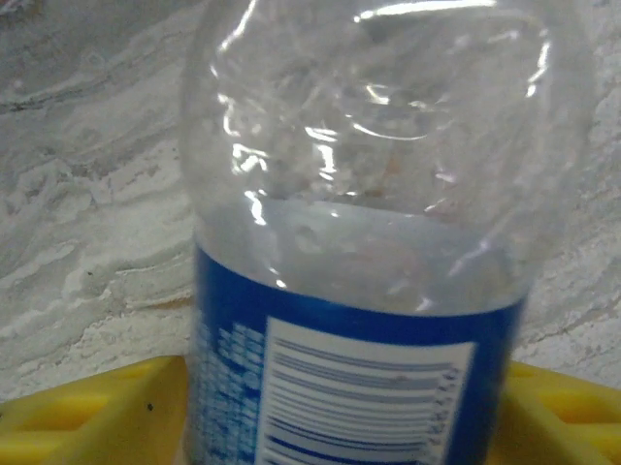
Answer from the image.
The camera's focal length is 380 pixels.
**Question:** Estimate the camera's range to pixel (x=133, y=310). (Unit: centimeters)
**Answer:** ~9.9 centimeters

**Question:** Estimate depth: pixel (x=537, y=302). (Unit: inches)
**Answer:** ~4.4 inches

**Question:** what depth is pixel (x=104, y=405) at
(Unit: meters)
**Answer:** ~0.068 meters

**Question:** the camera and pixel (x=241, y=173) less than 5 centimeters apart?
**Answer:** no

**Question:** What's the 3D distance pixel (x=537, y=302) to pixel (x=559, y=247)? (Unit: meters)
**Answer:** ~0.017 meters

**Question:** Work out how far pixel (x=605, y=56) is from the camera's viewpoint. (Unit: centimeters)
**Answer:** ~9.3 centimeters

